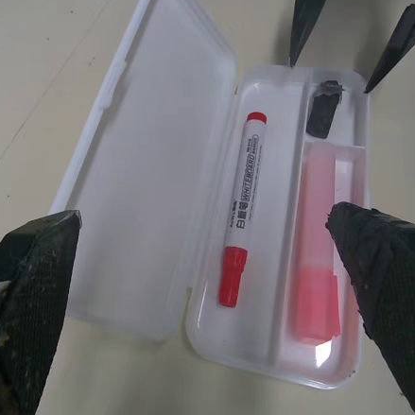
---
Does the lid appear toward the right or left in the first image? left
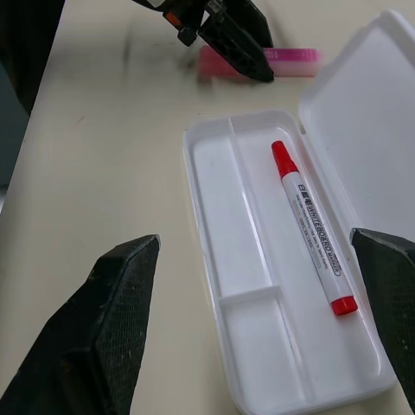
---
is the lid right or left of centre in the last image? right
